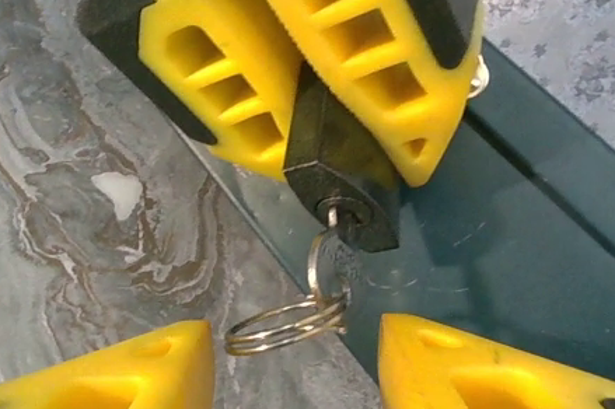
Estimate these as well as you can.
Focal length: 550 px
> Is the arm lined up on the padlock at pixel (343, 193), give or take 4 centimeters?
Yes
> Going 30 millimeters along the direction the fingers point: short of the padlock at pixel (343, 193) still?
No
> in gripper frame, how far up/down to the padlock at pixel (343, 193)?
Up 2.1 centimeters
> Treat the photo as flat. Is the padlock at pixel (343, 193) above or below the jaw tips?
Above
